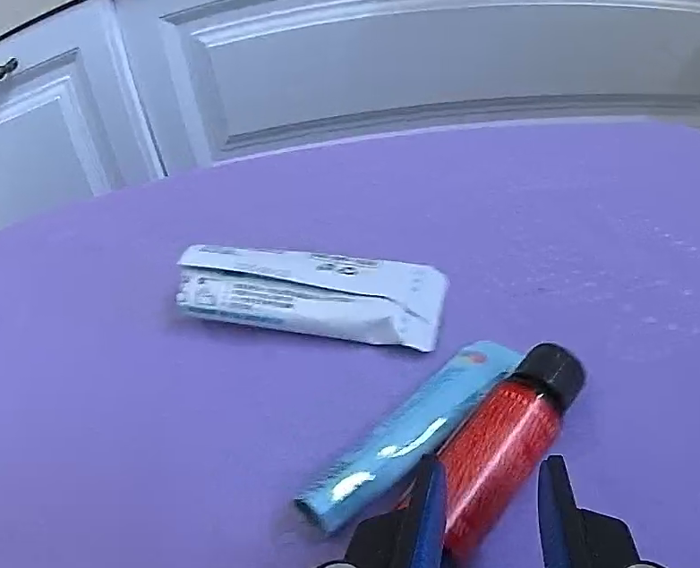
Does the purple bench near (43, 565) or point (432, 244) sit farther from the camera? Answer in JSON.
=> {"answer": "point (432, 244)"}
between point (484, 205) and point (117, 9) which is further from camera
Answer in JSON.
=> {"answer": "point (117, 9)"}
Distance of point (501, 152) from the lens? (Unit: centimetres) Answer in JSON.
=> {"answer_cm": 28.1}
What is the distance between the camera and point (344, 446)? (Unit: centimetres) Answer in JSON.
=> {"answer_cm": 16.3}
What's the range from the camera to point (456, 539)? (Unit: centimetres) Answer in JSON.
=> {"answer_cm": 12.2}
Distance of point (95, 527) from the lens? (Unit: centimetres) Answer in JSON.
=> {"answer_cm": 15.7}
